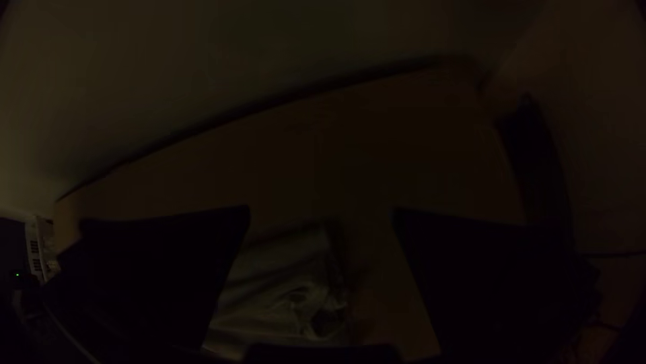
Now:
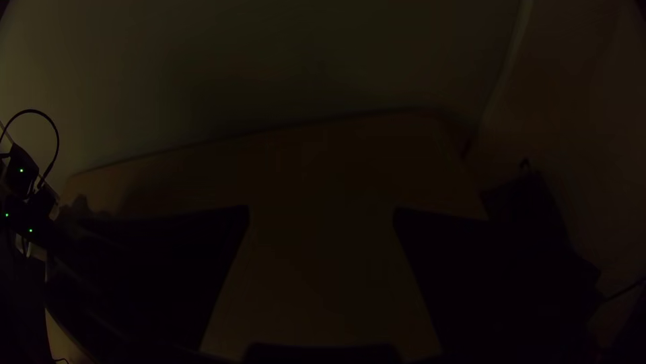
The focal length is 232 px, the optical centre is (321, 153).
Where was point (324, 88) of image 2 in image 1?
[331, 39]
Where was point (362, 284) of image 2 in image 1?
[405, 292]
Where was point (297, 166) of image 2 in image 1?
[310, 156]
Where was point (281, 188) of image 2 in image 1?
[295, 191]
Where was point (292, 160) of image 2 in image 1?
[301, 147]
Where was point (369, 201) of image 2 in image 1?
[406, 198]
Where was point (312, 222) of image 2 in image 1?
[344, 234]
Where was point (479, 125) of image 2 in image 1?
[497, 66]
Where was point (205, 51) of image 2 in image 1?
[142, 26]
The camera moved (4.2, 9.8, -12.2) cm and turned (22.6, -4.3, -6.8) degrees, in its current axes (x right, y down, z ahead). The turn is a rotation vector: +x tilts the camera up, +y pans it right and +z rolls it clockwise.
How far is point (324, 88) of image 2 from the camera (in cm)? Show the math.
In image 1: (331, 39)
Lens distortion: too large to triangulate
Estimated depth ≈ 44.0 cm
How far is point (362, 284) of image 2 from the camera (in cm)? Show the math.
In image 1: (405, 292)
Lens distortion: too large to triangulate
Estimated depth ≈ 27.3 cm
